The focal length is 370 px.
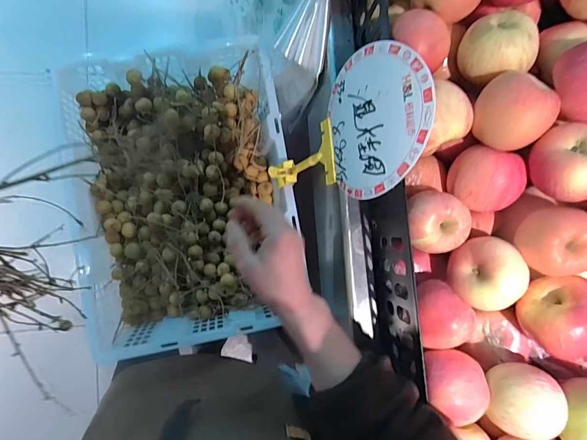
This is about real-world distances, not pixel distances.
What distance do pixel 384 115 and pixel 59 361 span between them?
60.1 centimetres

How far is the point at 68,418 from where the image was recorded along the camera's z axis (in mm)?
566

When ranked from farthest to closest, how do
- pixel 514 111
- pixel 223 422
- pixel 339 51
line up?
1. pixel 339 51
2. pixel 223 422
3. pixel 514 111

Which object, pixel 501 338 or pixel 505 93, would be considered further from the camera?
pixel 501 338

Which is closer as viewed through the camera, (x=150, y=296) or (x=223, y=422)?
(x=223, y=422)

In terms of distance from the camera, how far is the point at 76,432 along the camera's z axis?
569 mm

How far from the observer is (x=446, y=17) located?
1.343 ft

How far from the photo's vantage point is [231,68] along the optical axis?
26.01 inches

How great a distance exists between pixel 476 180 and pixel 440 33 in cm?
15.7

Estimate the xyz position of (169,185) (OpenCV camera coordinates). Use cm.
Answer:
(-22.0, -6.2, 63.6)

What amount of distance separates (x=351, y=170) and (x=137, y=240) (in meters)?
0.410

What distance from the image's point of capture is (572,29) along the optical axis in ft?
1.378

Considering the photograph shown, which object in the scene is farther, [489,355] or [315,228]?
[315,228]

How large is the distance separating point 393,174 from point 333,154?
0.115 metres

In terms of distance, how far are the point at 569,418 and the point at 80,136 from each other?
2.479 ft

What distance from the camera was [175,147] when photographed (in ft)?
2.045

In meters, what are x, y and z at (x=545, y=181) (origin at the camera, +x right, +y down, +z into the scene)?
(0.247, -0.038, 0.382)

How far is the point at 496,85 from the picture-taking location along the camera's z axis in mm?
386

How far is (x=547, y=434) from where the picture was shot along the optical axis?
0.364 metres

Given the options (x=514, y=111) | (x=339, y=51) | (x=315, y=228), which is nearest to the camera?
(x=514, y=111)

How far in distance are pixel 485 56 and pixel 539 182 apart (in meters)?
0.140

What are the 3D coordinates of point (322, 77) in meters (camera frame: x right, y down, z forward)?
(0.040, -0.204, 0.533)

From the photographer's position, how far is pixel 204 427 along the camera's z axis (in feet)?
1.299
